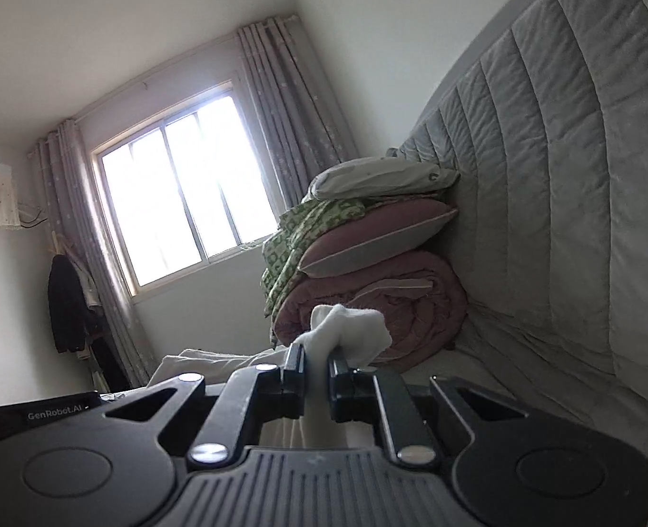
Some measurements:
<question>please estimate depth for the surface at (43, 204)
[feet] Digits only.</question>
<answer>7.6</answer>
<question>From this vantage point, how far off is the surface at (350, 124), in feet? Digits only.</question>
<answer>7.7</answer>
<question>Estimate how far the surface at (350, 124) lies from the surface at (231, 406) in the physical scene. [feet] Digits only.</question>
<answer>8.2</answer>
